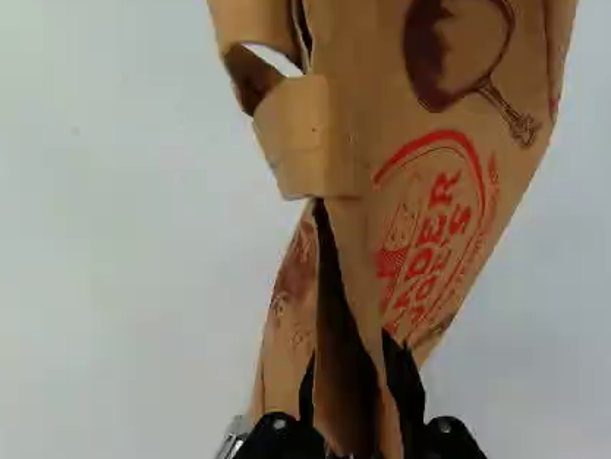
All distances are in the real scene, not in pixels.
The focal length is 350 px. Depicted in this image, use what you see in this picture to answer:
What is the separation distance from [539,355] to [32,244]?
1.041 m

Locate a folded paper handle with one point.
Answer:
(305, 138)

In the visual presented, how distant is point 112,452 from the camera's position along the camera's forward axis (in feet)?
2.557

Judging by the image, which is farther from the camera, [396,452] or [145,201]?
[145,201]

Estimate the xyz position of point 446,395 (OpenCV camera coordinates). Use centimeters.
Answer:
(29.5, 34.9, 66.3)

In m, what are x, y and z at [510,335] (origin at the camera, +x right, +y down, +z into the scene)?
(0.416, 0.212, 0.635)

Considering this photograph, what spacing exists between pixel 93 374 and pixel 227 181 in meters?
0.504

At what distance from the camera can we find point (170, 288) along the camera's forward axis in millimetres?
734

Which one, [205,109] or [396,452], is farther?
[205,109]

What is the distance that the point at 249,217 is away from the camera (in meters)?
0.698

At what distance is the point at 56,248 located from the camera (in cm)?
75.9

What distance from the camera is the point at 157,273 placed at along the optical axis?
0.735 metres

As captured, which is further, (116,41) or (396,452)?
(116,41)

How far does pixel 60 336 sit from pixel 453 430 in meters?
0.879

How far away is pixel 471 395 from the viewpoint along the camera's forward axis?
0.655 m

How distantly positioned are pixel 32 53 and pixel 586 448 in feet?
4.408

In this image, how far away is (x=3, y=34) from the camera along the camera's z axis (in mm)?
734

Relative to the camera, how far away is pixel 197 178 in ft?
2.321
